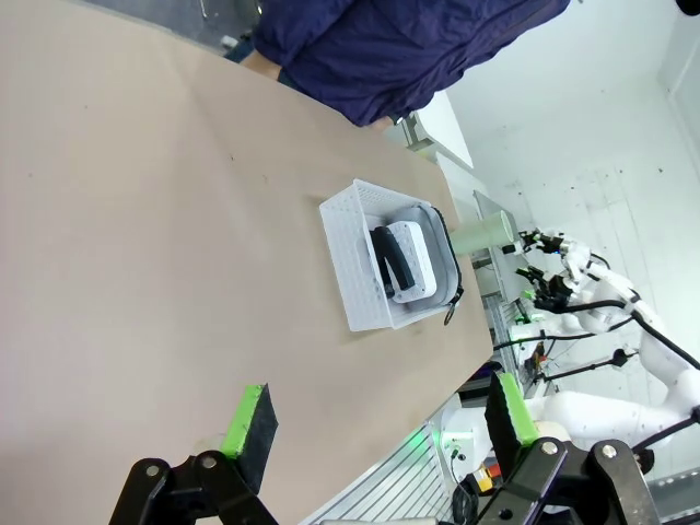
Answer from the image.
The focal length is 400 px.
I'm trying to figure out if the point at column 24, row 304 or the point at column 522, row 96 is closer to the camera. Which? the point at column 24, row 304
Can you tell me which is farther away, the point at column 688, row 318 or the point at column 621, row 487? the point at column 688, row 318
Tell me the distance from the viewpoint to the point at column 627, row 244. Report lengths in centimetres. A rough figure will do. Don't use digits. two hundred sixty-four centimetres
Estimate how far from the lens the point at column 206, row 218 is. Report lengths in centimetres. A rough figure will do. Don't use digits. forty centimetres
